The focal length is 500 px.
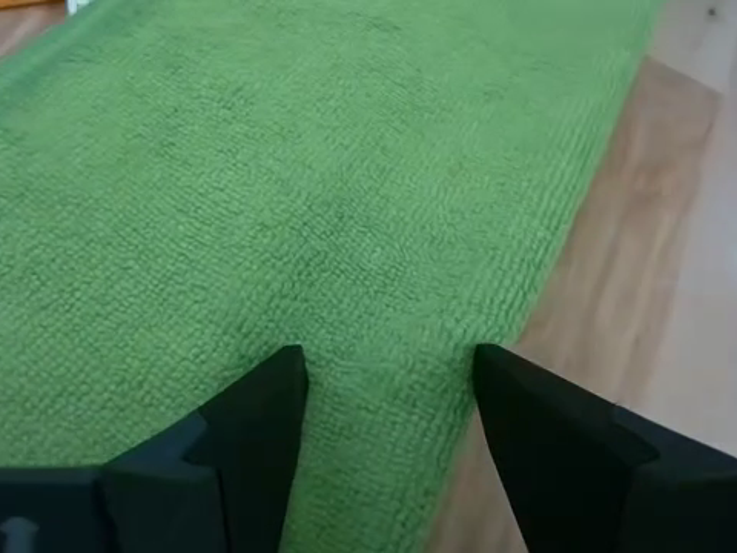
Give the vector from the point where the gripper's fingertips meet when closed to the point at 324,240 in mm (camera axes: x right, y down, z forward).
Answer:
(-14, -29, 12)

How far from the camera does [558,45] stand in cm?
16.9

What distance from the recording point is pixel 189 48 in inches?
5.49

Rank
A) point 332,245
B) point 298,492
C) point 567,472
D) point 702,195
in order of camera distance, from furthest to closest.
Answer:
point 702,195 > point 332,245 > point 298,492 > point 567,472

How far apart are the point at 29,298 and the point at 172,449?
0.066 meters

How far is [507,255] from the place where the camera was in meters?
0.128

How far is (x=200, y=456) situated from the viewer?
0.059 m

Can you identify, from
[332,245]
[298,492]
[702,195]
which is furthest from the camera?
[702,195]

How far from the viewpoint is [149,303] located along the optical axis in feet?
0.351

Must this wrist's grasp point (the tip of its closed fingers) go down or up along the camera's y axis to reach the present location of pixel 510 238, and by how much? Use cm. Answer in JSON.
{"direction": "up", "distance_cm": 3.0}

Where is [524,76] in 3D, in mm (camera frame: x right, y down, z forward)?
(49, -63, 159)

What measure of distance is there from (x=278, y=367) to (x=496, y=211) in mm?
74

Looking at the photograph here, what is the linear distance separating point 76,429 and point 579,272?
0.404 ft

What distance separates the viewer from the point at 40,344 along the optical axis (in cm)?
9.9

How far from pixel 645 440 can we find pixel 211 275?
8.8cm

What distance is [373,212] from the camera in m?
0.127

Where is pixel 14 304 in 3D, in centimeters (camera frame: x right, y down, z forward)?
(-7.6, 0.6, 10.1)

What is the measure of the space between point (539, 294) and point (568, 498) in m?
0.064

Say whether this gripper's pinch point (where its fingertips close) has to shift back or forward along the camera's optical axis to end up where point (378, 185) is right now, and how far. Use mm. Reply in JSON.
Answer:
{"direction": "forward", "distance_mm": 21}

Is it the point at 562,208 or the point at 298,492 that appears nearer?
the point at 298,492

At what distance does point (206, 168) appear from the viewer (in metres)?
0.124

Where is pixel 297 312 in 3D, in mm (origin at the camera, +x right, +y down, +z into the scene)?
(-16, 8, 112)

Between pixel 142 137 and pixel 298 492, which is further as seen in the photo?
pixel 142 137

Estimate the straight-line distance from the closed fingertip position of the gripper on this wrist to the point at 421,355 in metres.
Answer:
0.009

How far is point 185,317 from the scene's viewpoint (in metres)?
0.107

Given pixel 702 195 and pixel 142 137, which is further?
pixel 702 195

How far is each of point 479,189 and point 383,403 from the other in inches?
2.53
